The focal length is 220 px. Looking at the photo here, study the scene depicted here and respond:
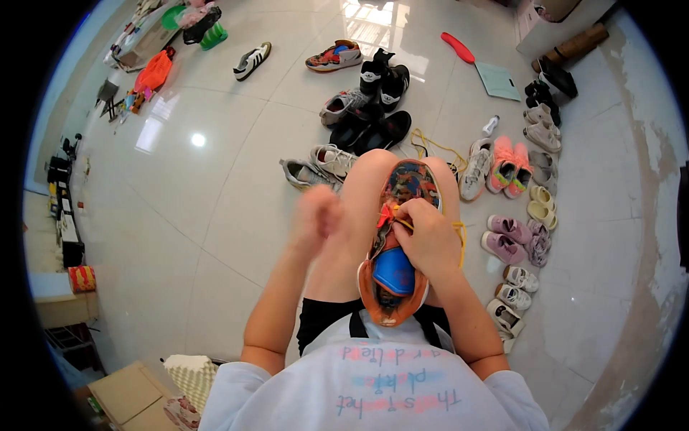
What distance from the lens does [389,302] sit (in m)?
0.41

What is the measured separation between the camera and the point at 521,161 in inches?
32.09

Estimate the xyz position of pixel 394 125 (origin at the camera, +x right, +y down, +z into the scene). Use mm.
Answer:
(132, -353, 797)

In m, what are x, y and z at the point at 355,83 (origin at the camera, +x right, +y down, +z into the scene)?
(-0.026, -0.659, 0.952)

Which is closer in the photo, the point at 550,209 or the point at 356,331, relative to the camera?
the point at 356,331

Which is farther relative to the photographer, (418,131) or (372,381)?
(418,131)

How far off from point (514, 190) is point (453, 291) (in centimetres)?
85.2

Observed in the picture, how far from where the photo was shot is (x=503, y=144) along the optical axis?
0.85 m

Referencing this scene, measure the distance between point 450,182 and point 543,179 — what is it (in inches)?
41.80

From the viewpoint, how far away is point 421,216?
11.63 inches

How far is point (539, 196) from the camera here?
0.86 metres

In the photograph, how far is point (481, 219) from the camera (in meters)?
0.93

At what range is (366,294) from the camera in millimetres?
320

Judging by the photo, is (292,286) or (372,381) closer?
(372,381)

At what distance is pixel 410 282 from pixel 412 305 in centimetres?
4.1

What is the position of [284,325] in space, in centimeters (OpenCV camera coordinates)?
(-12.7, 18.3, 32.2)

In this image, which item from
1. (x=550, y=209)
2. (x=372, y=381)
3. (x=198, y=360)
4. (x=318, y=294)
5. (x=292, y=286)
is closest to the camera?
(x=372, y=381)

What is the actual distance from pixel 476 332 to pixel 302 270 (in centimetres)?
30.0

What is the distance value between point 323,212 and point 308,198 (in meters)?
0.03

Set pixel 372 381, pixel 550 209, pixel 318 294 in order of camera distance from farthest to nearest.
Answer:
pixel 550 209 → pixel 318 294 → pixel 372 381

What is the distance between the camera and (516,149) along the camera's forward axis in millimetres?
854

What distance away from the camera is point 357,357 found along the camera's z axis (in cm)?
24.5

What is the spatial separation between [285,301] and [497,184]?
93.7 centimetres
